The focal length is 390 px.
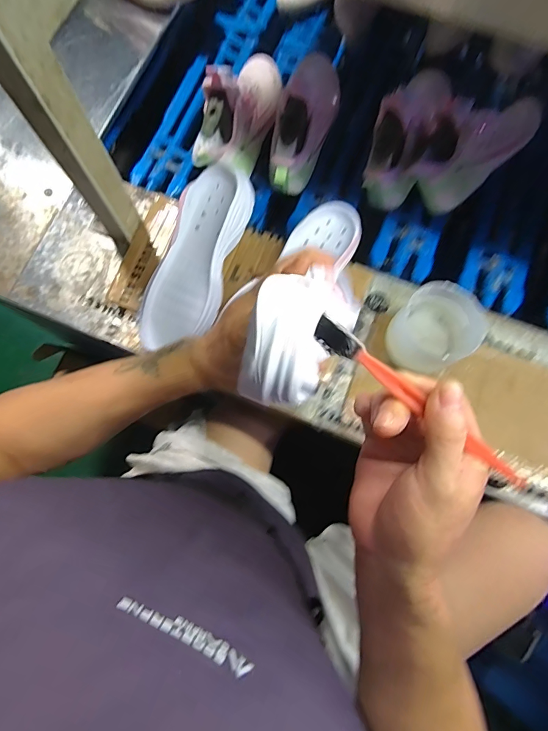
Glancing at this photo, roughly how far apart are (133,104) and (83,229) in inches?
10.43

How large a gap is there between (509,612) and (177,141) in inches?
32.09

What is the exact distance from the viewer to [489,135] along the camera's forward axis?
0.567 m

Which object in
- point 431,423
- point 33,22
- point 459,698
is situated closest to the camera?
point 431,423

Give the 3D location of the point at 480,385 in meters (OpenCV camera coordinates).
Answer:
(0.271, 0.026, 0.513)

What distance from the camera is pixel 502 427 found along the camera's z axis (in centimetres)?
50.7

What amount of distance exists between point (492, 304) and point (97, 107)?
0.679 m

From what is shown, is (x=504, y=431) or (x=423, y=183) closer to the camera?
(x=504, y=431)

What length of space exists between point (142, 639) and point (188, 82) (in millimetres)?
810

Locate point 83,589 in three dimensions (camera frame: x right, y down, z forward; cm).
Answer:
(-10.4, 12.2, 21.4)

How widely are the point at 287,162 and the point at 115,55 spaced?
366mm

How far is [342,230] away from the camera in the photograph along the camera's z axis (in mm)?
541

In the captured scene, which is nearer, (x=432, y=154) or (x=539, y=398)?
(x=539, y=398)

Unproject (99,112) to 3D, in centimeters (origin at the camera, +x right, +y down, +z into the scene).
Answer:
(-27.1, -39.4, 61.0)

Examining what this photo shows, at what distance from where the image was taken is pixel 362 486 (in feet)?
0.892

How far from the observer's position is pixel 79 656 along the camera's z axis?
0.185m

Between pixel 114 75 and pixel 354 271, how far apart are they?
50.4 cm

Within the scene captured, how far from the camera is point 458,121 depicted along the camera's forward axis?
56.5cm

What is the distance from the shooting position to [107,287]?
0.552 m

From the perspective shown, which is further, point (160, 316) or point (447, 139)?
point (447, 139)

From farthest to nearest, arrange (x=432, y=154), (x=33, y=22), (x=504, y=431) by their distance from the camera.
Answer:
(x=432, y=154) → (x=504, y=431) → (x=33, y=22)

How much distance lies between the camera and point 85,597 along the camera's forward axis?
0.210 meters

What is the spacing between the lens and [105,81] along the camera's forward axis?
2.053ft
